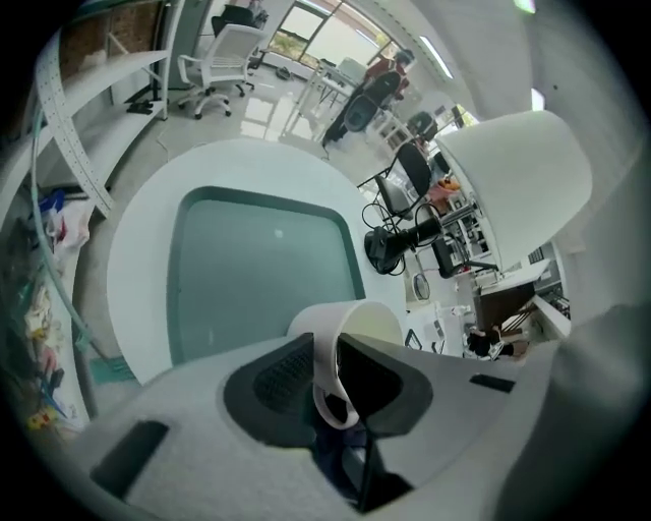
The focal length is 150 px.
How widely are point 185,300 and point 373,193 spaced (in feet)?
6.744

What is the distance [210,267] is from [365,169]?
96.62 inches

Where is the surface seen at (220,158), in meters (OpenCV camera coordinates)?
(-0.155, -0.149, 0.176)

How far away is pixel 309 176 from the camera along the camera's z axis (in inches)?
10.54

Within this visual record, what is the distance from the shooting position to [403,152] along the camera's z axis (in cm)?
95.3

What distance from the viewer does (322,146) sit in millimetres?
1691

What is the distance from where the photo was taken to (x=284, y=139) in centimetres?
135.9

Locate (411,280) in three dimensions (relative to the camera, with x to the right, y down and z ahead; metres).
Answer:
(0.725, 0.178, 1.203)

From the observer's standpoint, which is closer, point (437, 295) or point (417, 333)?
point (417, 333)

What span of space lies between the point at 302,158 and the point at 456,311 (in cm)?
115.7

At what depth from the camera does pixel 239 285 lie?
14.8cm

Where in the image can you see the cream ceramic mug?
(359, 317)

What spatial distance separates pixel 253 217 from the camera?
183mm

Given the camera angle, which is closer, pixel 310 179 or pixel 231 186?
pixel 231 186

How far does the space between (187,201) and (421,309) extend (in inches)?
41.12

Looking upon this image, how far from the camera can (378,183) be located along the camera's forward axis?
1.141 metres

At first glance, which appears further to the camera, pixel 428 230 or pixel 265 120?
pixel 265 120

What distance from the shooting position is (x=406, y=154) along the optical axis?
926mm
